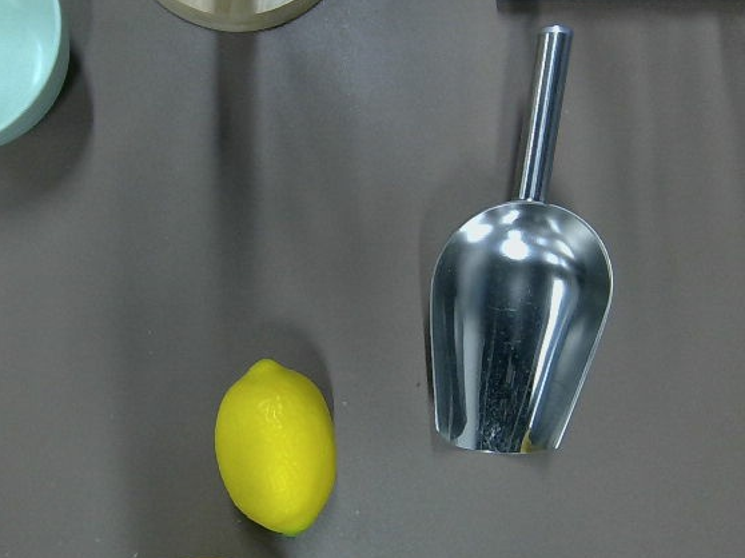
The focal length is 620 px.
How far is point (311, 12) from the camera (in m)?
0.387
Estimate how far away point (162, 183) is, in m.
0.382
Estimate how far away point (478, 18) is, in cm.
38.4
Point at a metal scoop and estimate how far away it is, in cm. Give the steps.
Position in the image: (521, 287)
Edge pixels: (467, 222), (611, 270)
Span in pixels = sqrt((611 - 467)**2 + (270 - 222)**2) = 152 px
Actual span ~ 8.0 cm
Depth = focal length * actual span / span in pixels = 620 * 8.0 / 152 = 32.6 cm
